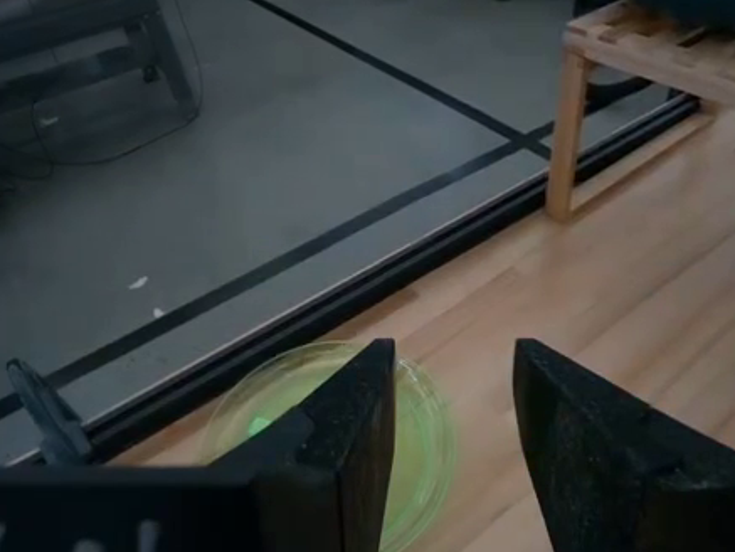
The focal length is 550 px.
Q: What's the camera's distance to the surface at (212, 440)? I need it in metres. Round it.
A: 0.36m.
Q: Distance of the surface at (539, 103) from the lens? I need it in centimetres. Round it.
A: 241cm.
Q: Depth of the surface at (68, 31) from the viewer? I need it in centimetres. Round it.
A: 239cm.
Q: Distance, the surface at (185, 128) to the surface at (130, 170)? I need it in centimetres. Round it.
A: 37cm.
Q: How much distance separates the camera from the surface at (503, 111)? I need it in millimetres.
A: 2395mm.
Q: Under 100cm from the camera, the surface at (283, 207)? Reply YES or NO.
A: NO.
